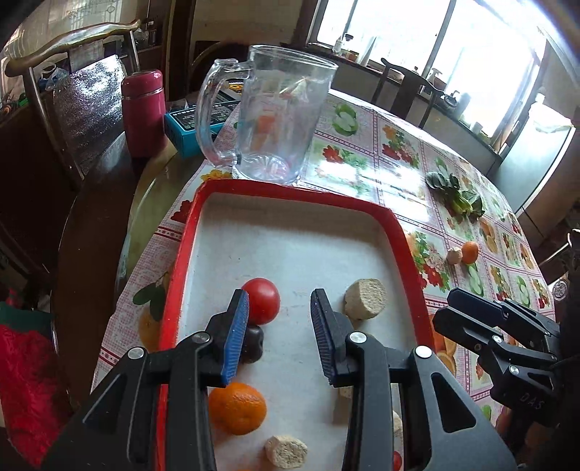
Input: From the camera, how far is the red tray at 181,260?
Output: I'd say 151 millimetres.
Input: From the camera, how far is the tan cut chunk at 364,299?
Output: I'd say 158 millimetres.
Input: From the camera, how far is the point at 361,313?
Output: I'd say 159 millimetres.
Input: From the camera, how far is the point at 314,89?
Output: I'd say 165 millimetres.
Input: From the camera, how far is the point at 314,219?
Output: I'd say 228 millimetres.
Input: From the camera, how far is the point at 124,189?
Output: I'd say 252 millimetres.
